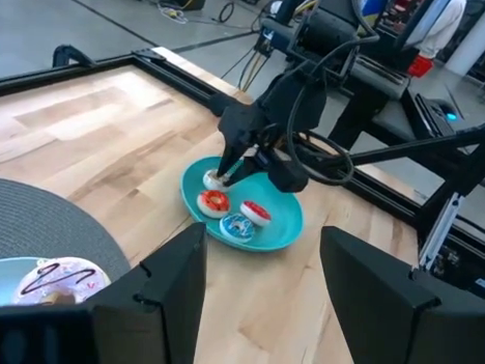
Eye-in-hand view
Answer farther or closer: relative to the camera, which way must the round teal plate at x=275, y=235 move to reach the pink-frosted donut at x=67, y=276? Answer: closer
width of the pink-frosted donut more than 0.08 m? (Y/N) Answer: N
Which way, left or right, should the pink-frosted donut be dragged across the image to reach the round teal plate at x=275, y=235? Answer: right
